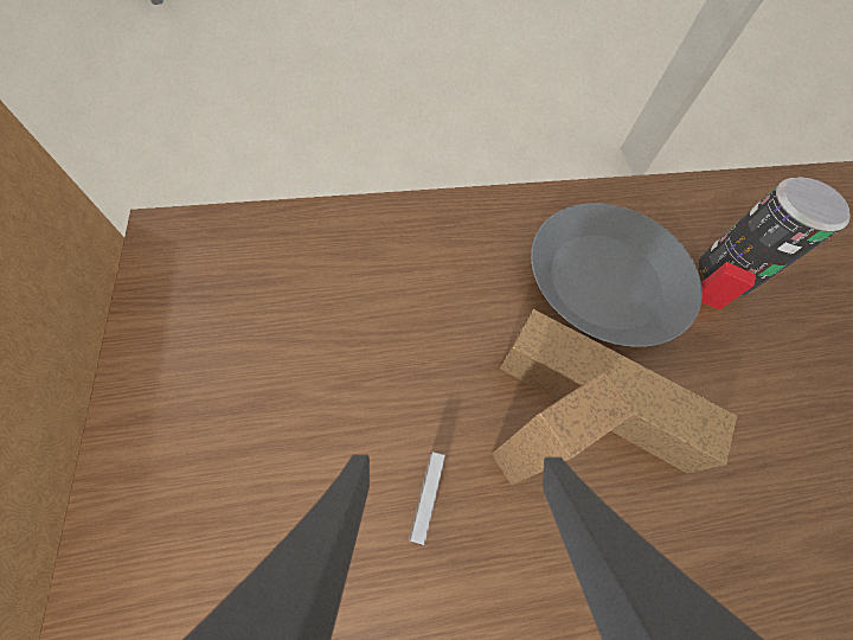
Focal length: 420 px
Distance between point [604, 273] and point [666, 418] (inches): 7 inches
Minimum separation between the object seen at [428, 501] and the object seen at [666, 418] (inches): 4 inches
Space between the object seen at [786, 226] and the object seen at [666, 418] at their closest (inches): 7 inches
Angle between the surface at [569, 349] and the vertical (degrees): 90 deg
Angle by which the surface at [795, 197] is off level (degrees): 0 deg
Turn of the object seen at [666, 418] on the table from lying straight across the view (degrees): 31 deg
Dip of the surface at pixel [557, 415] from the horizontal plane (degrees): 0 deg
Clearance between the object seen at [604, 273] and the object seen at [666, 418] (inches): 1 inch
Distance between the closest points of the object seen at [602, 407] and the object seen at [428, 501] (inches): 2 inches
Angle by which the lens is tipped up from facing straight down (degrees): 28 deg
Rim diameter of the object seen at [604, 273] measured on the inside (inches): 7 inches
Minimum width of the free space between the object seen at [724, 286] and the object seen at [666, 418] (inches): 6 inches
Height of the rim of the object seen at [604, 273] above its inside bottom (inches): 1 inch
